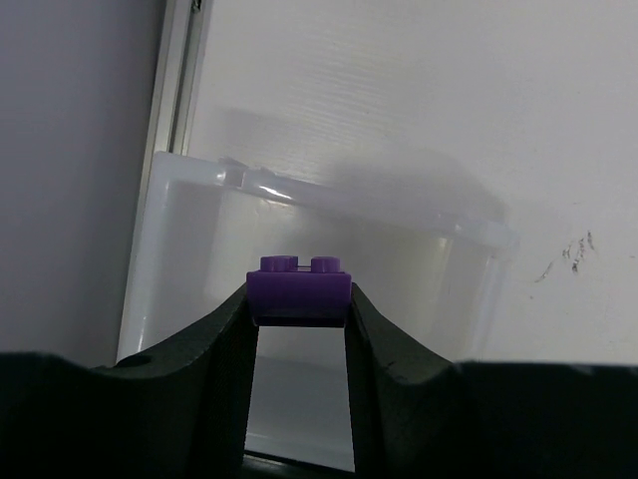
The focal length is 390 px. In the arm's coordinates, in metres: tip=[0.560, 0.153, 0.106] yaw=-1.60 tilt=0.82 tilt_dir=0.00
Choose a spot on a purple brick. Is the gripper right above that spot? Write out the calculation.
Purple brick: at (300, 282)
Where the gripper would land: (302, 288)
Gap right in the image ≈ 0.002 m
Gap up in the image ≈ 0.007 m
Image right, in the arm's axes = (cos(yaw), sin(yaw)) = (cos(-1.60), sin(-1.60)) = (-0.029, -1.000)
Image up, in the arm's axes = (-sin(yaw), cos(yaw)) = (1.000, -0.029)
Move = gap right · image right + gap up · image up = 0.002 · (-0.029, -1.000) + 0.007 · (1.000, -0.029) = (0.007, -0.002) m
Target = tip + move = (0.560, 0.153) + (0.007, -0.002) = (0.567, 0.151) m
Length of the move = √(0.007² + (-0.002)²) = 0.007 m
Lined up (within 0.02 m)? 0.007 < 0.02, so yes
